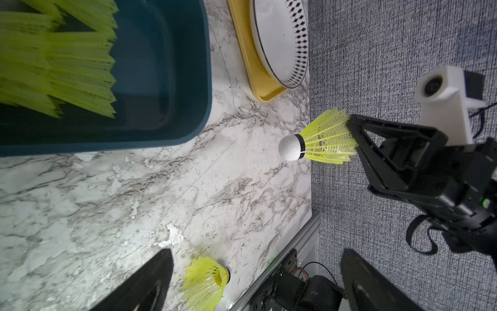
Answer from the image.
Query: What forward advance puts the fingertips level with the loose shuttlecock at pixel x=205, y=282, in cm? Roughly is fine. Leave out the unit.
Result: 9
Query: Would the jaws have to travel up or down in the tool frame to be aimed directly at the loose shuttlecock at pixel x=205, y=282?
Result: down
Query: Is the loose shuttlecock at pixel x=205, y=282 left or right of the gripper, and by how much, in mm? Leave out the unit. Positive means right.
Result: -72
